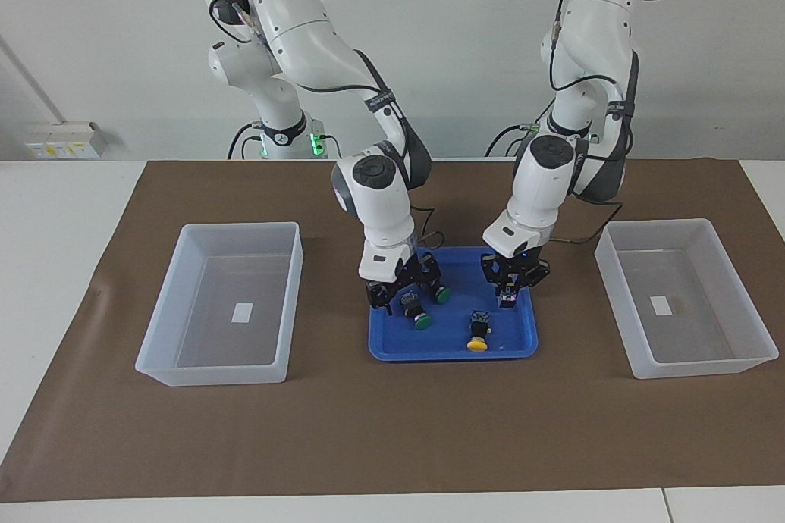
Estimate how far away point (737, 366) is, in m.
0.916
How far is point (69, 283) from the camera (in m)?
1.002
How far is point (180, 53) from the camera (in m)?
1.622
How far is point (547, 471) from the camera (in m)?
0.805
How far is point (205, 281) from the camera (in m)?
1.013
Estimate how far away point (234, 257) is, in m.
1.048
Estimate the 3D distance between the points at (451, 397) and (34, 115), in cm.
197.8
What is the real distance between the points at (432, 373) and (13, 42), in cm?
181.0
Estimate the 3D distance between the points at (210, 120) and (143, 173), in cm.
74.8
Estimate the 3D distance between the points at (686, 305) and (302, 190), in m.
0.932
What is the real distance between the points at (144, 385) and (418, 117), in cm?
139.7
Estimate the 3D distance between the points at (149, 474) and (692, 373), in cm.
100.1
